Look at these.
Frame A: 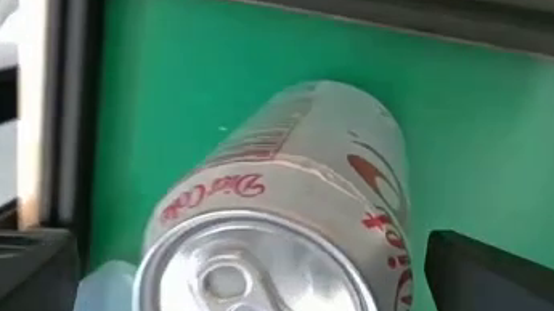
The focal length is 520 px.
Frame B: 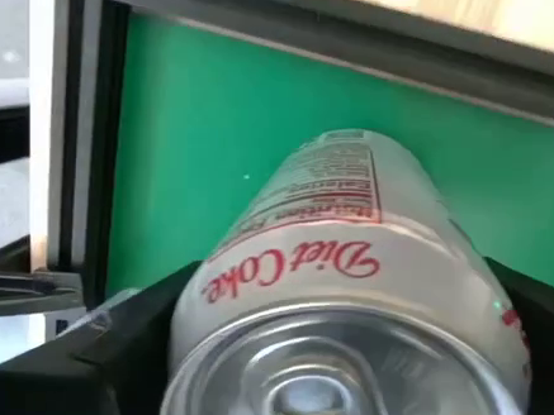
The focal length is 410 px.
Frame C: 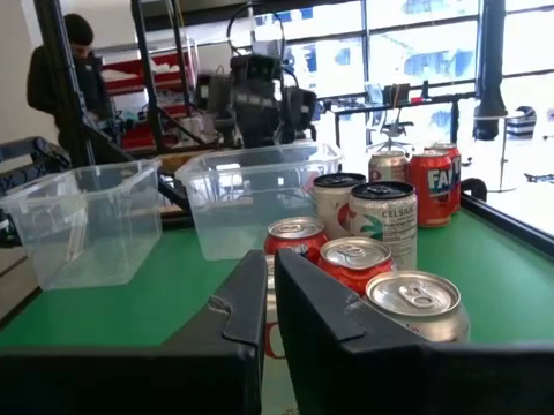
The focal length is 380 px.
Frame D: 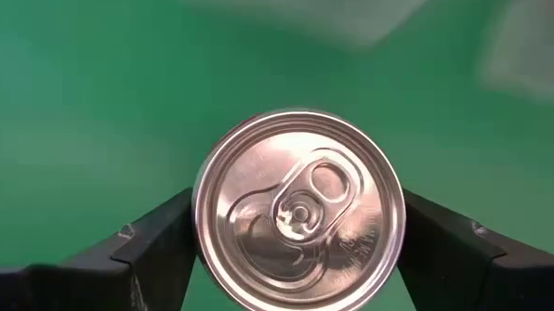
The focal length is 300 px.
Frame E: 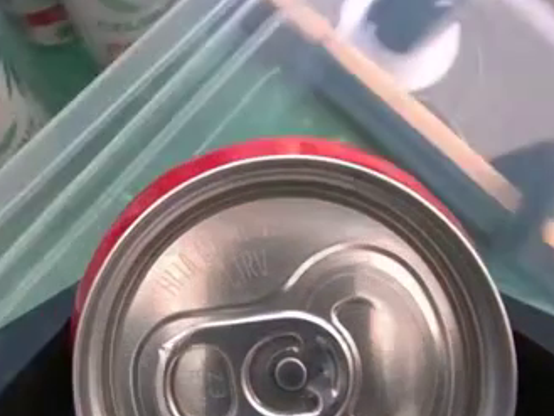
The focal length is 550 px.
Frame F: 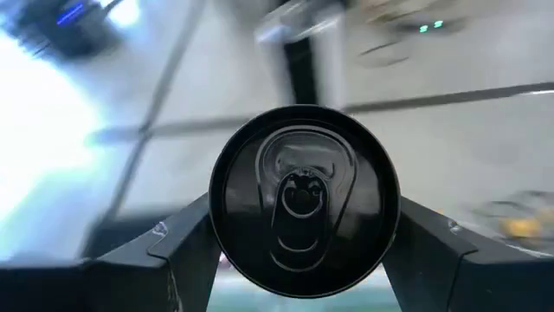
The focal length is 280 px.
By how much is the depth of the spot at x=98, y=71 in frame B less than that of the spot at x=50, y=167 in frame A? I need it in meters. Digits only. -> 0.070
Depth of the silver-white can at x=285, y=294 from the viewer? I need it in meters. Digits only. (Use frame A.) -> 0.106
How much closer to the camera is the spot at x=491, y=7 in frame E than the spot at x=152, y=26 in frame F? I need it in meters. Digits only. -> 2.536
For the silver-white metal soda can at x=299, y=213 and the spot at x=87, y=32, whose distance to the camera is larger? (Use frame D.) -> spot at x=87, y=32
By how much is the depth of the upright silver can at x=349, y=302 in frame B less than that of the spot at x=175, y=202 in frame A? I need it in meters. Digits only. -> 0.051
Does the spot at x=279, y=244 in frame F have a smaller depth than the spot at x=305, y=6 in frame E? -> yes
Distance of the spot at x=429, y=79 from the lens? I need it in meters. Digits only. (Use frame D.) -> 0.202
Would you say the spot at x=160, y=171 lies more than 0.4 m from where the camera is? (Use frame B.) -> no
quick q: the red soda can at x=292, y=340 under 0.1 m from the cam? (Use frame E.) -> yes
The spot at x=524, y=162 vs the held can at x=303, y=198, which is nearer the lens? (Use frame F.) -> held can at x=303, y=198
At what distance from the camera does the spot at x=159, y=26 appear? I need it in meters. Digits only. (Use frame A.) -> 0.218
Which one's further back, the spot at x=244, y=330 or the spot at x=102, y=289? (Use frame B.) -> spot at x=102, y=289
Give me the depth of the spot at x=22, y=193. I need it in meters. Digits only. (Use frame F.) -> 1.829
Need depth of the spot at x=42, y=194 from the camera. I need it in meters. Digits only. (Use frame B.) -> 0.193
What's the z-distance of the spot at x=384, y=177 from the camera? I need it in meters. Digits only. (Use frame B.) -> 0.096
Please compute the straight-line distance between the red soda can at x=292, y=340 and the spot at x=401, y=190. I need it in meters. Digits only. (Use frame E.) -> 0.025
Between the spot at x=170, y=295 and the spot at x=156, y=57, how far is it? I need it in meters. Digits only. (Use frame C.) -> 2.623
